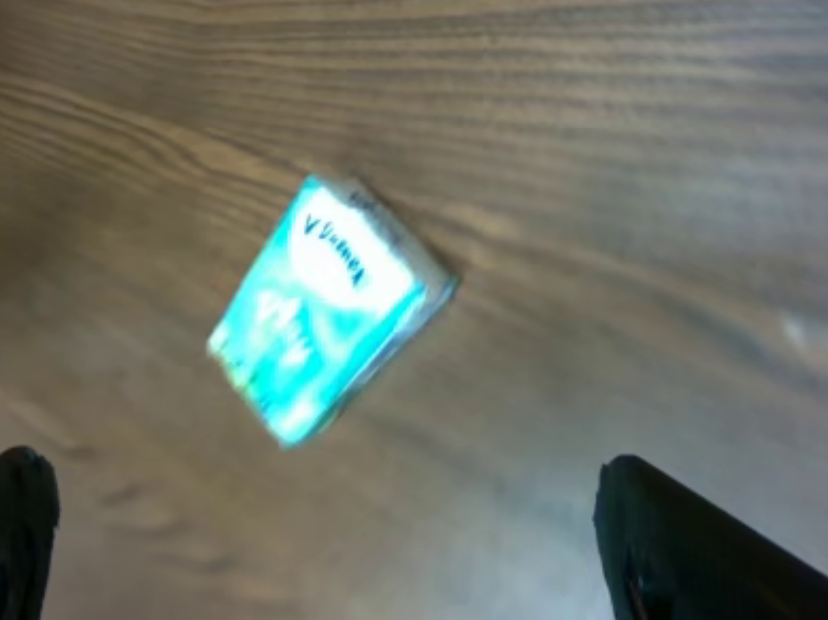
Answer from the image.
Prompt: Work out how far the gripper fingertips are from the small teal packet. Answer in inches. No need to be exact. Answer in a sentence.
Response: The gap from the gripper tips to the small teal packet is around 4 in.

